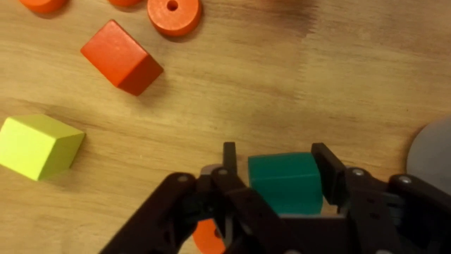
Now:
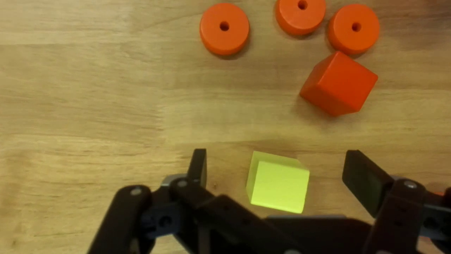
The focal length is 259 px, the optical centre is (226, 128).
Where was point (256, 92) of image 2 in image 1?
[62, 56]
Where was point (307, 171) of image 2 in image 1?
[52, 138]
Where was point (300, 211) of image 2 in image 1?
[36, 179]
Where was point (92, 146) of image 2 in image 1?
out of view
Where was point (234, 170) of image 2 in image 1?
hidden
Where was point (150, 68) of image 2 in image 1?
out of view
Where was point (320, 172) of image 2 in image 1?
[106, 151]
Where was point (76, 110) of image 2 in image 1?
out of view
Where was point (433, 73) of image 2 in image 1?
[259, 74]
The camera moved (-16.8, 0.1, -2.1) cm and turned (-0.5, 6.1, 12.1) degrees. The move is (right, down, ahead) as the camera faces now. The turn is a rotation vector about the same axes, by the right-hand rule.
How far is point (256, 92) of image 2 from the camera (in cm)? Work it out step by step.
Same point in image 1: (62, 56)
Lens distortion: small
Without the rotation = (62, 56) rotated by (0.5, -6.1, -12.1) degrees = (7, 90)
Disparity in x = 7 - 256 = -249 px
Pixels from centre = 7 - 226 = -219 px
Depth = (focal length * move right - pixels from centre * move ahead) / disparity = (259 * (-16.8) - (-219) * (-2.1)) / (-249) = (-4351.2 - 459.9) / (-249) = -4811.1 / (-249) = 19.3 cm
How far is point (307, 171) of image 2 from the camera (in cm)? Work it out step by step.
Same point in image 1: (52, 138)
Lens distortion: small
Without the rotation = (52, 138) rotated by (0.5, -6.1, -12.1) degrees = (16, 179)
Disparity in x = 16 - 307 = -291 px
Pixels from centre = 16 - 226 = -210 px
Depth = (focal length * move right - pixels from centre * move ahead) / disparity = (259 * (-16.8) - (-210) * (-2.1)) / (-291) = (-4351.2 - 441) / (-291) = -4792.2 / (-291) = 16.5 cm
